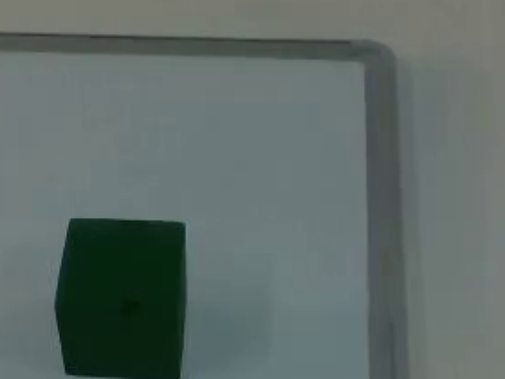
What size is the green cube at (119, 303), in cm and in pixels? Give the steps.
True size ≈ 6.5 cm
Edges: (117, 376), (122, 221)
Apparent size = √((122 − 117)² + (376 − 221)²) = 155 px
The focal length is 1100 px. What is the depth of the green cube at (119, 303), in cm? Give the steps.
Depth = focal length × true size / apparent size = 1100 × 6.5 / 155 = 46.1 cm
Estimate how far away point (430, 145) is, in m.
0.556
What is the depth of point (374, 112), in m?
0.568
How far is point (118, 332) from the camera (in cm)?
43.7
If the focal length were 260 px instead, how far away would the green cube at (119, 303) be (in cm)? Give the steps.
Depth = focal length × true size / apparent size = 260 × 6.5 / 155 = 10.9 cm
